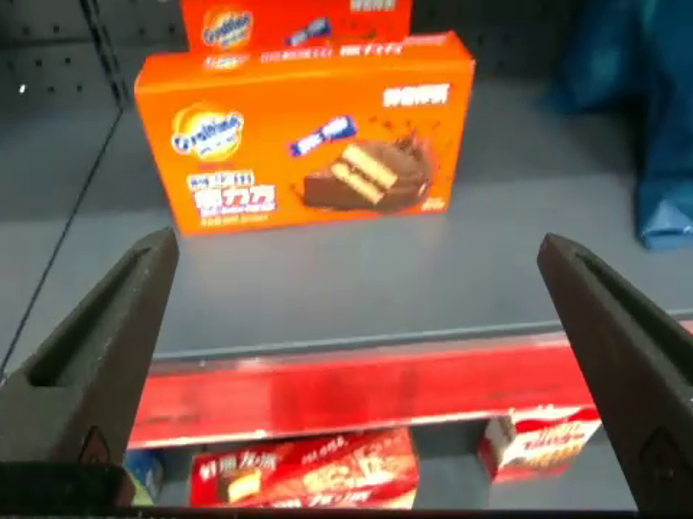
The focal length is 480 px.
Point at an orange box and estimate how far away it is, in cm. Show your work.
Position in the image: (303, 136)
Opposite edges: (151, 146), (462, 123)
Span in pixels = √((462 − 151)² + (146 − 123)²) = 312 px
Actual span ≈ 17.2 cm
Depth = focal length × actual span ÷ span in pixels = 480 × 17.2 ÷ 312 = 26.5 cm
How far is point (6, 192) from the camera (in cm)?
34.6
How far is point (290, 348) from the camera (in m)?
0.243
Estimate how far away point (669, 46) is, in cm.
29.1
